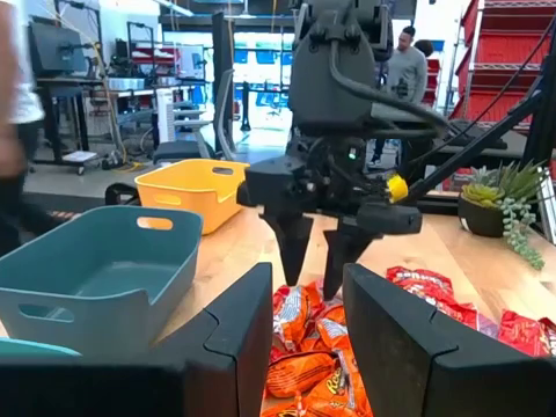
Question: Alignment to the smooth teal plastic bin near (86, 289), two components please: lateral and vertical.
Answer: 23 centimetres left / 17 centimetres down.

Question: Give me the depth of the smooth teal plastic bin near (86, 289).
Answer: Roughly 43 centimetres.

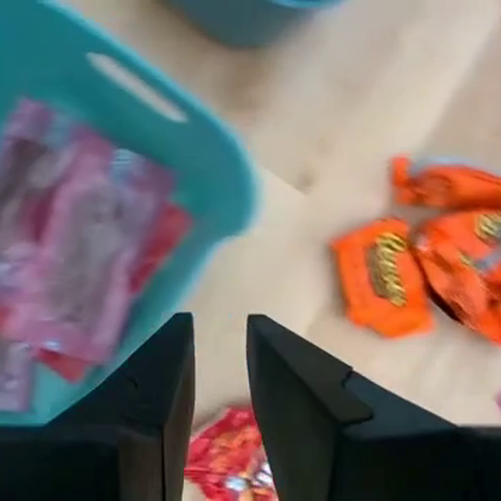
Question: Give me the depth of the orange packet near (383, 284).
Answer: Roughly 26 centimetres.

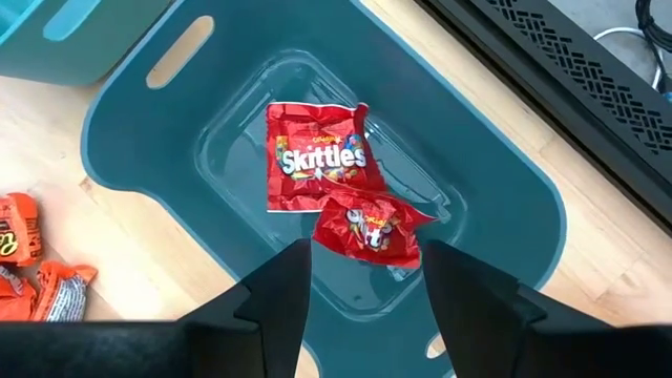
Question: Give me the depth of the orange packet near (19, 227).
Answer: Roughly 23 centimetres.

